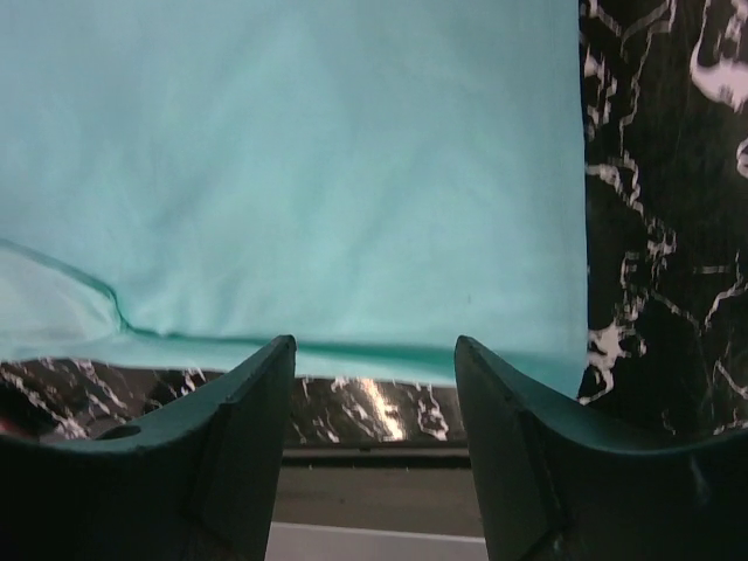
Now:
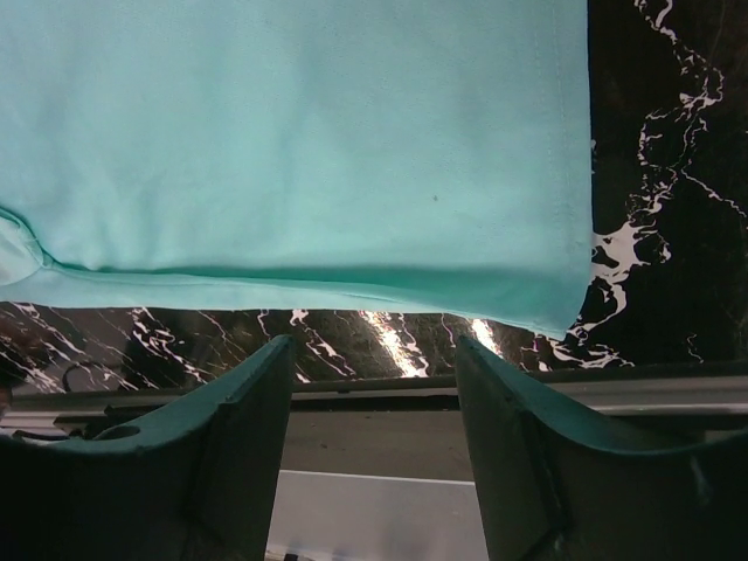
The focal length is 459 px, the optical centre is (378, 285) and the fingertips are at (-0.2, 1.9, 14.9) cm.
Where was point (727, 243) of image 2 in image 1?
[687, 344]
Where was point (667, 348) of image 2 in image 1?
[648, 421]
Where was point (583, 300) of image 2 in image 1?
[581, 381]
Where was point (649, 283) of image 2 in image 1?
[630, 370]
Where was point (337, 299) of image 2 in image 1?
[379, 373]
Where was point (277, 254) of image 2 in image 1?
[332, 332]
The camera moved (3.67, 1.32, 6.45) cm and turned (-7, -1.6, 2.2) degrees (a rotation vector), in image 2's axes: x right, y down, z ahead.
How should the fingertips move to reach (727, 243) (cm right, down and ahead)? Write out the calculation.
Same point in image 1: (687, 344)
Lens distortion: small
With the camera's turn undone = (687, 344) rotated by (7, 1.6, -2.2) degrees = (705, 276)
Parallax in y = 276 − 243 = 33 px
Pixels from centre = 276 − 285 = -9 px
Depth = (focal length × move down − pixels from centre × move ahead) ÷ parallax = (459 × 1.32 − (-9) × 6.45) ÷ 33 = (605.88 − (-58.05)) ÷ 33 = 663.93 ÷ 33 = 20.1 cm
Right of the camera ≈ 15.5 cm
Down from the camera ≈ -1.9 cm
From the fingertips = (right, down, depth) − fingertips = (15.5, -1.9, 20.1) − (-0.2, 1.9, 14.9) = (15.7, -3.8, 5.2) cm
Would the fingertips close on that exact spot? no
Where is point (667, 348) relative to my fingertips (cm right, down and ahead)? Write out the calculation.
Same point in image 1: (648, 421)
Lens distortion: small
With the camera's turn undone = (648, 421) rotated by (7, 1.6, -2.2) degrees = (662, 353)
Parallax in x = 662 − 667 = -5 px, too small to triangulate
Depth by eye ≈ 25.2 cm
Right of the camera ≈ 16.1 cm
Down from the camera ≈ 3.5 cm
From the fingertips = (right, down, depth) − fingertips = (16.1, 3.5, 25.2) − (-0.2, 1.9, 14.9) = (16.3, 1.6, 10.3) cm
Would the fingertips close on that exact spot? no
